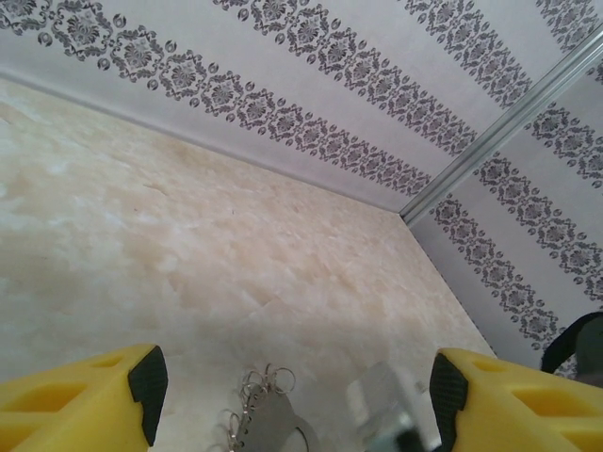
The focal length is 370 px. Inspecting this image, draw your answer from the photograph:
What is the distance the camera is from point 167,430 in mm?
252

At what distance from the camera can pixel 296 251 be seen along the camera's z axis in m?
0.500

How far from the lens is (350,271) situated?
0.553 m

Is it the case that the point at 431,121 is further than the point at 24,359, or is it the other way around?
the point at 431,121

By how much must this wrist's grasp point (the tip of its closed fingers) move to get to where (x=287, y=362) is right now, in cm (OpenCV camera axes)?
(-0.8, 9.5, 26.6)

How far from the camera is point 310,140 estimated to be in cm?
65.1

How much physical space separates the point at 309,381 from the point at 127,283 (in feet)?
0.629

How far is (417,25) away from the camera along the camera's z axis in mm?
557

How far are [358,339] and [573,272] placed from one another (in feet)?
1.623

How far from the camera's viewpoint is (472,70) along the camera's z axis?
66.2cm

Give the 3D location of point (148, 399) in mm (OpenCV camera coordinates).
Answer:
(-34, 40, 85)

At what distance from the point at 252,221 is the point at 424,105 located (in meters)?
0.423

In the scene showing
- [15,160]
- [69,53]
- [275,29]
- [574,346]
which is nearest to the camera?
[574,346]

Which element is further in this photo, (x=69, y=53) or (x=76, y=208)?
(x=69, y=53)

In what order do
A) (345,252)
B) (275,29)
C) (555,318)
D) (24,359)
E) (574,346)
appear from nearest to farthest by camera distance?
(574,346)
(24,359)
(275,29)
(345,252)
(555,318)

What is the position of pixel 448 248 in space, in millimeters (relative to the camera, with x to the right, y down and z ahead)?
(358, 44, 860)

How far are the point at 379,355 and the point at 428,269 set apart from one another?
1.140 feet

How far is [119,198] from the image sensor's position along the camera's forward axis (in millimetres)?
368

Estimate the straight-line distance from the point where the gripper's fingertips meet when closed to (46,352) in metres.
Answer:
0.223

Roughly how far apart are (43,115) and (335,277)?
0.392 m

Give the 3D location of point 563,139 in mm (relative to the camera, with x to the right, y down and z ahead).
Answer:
(530, -176, 722)

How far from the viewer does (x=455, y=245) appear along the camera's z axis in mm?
850

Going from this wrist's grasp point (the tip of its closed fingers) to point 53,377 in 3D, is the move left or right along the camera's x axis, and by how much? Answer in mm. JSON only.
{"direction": "left", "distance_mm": 49}

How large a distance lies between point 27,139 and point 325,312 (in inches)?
14.15

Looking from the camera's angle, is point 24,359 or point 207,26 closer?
point 24,359

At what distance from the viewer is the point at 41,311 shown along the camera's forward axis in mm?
255

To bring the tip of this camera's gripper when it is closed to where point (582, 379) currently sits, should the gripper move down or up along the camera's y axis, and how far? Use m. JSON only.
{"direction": "down", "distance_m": 0.024}
